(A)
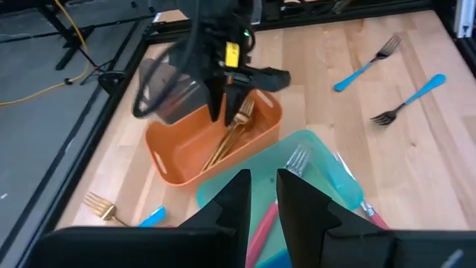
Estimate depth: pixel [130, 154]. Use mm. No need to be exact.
It's 478mm away.

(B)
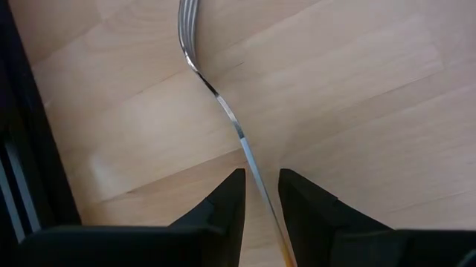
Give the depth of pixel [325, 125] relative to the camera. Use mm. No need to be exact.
That's 104mm.

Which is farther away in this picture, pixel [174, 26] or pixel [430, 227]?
That would be pixel [174, 26].

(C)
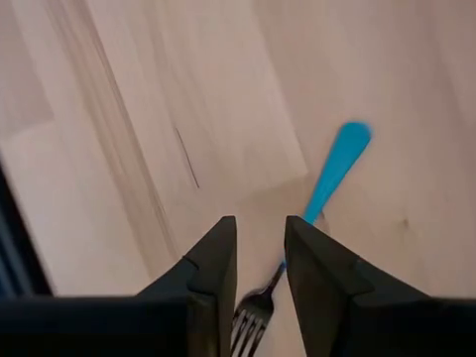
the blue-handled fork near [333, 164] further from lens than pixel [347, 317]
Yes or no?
yes

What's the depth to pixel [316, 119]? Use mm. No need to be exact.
Depth: 193mm.

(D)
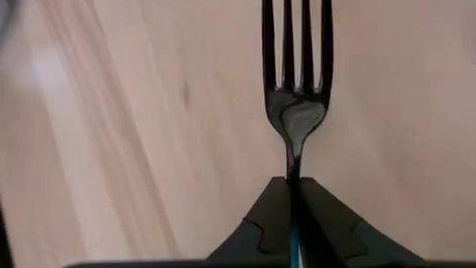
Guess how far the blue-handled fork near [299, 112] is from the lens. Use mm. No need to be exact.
It's roughly 107mm from the lens.

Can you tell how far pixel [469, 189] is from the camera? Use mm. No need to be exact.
110mm or so.

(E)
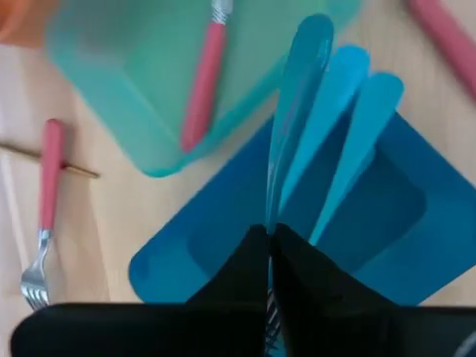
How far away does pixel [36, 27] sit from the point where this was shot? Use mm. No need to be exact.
Around 199mm.

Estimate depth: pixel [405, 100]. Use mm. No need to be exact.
219mm, roughly.

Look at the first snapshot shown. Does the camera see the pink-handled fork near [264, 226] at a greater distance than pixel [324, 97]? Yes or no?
no

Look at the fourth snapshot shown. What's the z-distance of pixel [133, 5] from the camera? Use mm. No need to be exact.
Somewhere near 174mm.

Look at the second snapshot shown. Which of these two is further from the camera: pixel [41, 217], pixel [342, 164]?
Pixel [41, 217] is further.

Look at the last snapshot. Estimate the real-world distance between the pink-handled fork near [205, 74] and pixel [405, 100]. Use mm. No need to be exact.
Around 140mm.

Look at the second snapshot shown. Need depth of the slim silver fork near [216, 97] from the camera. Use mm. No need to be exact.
115mm or so.

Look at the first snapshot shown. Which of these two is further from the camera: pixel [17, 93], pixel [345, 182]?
Pixel [17, 93] is further.

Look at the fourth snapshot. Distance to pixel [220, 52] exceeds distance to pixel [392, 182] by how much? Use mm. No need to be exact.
Pixel [220, 52] is farther by 33mm.

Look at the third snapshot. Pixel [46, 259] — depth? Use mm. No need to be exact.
Around 212mm.

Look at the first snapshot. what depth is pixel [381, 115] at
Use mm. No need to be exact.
I'd say 403mm.

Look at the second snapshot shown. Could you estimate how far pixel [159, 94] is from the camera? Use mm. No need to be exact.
Close to 126mm.

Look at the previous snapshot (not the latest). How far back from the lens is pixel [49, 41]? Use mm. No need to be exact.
192mm, roughly.

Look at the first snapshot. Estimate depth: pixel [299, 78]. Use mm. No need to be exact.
It's 495mm away.

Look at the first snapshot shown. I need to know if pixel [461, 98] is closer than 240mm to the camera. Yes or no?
no

